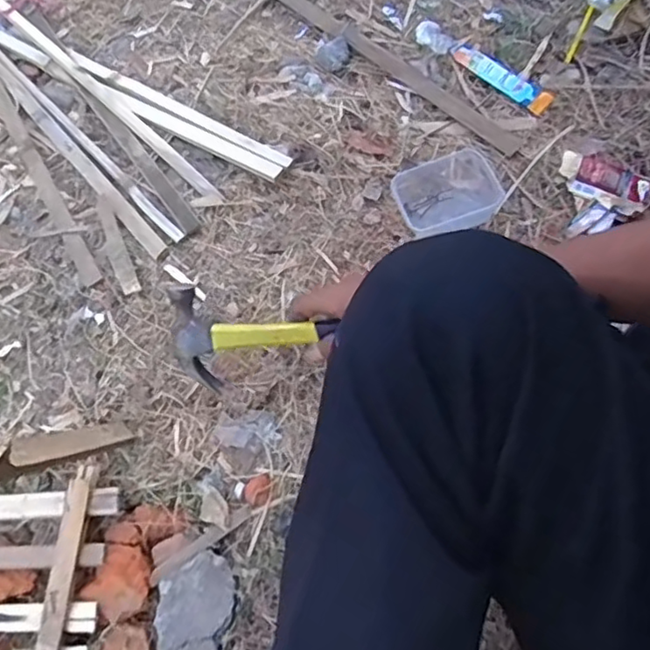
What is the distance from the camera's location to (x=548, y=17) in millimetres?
788

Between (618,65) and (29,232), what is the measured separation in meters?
0.754

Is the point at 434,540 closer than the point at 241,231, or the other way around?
the point at 434,540

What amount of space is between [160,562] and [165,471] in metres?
0.073

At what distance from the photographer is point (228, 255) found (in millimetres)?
655

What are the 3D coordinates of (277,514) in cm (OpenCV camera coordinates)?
(-4.1, 16.3, 55.5)

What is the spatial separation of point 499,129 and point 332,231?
25.1 cm

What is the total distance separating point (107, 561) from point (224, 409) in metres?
0.154

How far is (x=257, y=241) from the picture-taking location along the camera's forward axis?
66.1 centimetres

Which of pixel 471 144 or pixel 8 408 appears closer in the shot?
pixel 8 408

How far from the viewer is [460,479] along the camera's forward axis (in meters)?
0.326

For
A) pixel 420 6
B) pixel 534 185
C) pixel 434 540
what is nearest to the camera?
pixel 434 540

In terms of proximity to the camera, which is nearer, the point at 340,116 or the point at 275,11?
the point at 340,116

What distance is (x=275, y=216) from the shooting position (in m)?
0.676

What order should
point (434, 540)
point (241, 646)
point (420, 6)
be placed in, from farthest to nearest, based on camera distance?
point (420, 6) → point (241, 646) → point (434, 540)

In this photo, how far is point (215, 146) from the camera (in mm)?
697

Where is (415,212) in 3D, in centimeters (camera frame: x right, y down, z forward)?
(10.3, -12.8, 67.3)

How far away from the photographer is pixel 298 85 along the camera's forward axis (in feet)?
2.456

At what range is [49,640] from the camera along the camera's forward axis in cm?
50.0

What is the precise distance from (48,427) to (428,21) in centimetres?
66.3

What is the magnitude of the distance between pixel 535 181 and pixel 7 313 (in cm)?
60.3

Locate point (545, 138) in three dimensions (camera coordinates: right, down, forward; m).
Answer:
(0.270, -0.228, 0.719)

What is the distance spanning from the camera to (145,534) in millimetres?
555
